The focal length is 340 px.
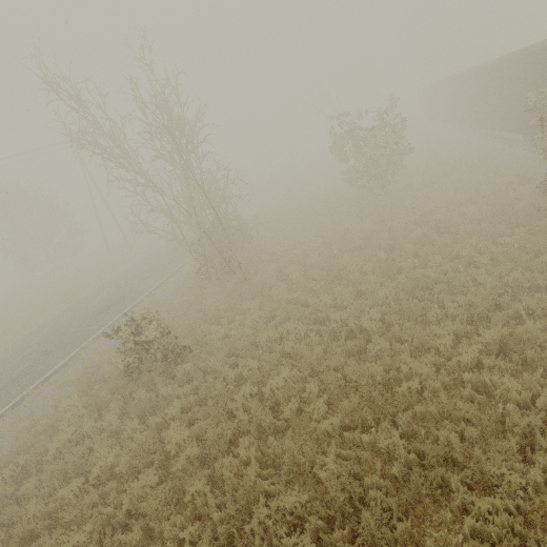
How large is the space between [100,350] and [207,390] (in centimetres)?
784

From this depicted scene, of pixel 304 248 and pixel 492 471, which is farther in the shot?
pixel 304 248

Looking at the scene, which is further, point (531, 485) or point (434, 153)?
point (434, 153)

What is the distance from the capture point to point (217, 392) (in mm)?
8452

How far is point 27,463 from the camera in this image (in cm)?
863

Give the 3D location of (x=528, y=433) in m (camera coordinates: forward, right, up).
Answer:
(5.44, 3.96, -2.49)

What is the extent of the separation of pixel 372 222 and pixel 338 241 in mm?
2377

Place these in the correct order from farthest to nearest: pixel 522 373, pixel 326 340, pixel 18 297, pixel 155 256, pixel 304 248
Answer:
pixel 18 297
pixel 155 256
pixel 304 248
pixel 326 340
pixel 522 373

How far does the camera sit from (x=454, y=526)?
4.91 meters

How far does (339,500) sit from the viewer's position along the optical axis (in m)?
5.28

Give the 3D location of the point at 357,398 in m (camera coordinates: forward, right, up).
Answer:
(6.80, 1.64, -2.45)

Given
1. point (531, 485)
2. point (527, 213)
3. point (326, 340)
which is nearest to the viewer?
point (531, 485)

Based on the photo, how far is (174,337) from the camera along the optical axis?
1059cm

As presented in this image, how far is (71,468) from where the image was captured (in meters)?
7.79

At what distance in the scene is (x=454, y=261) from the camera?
11407 millimetres

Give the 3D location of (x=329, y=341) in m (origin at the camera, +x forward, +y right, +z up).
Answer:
(9.50, 1.56, -1.88)

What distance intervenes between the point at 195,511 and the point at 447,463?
14.9 feet

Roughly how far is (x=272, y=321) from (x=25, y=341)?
48.8 ft

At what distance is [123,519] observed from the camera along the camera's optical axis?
6487mm

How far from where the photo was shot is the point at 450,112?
30196 mm

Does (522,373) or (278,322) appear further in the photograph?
(278,322)

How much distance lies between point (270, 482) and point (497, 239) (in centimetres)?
1046

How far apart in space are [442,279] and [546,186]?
4.81 meters
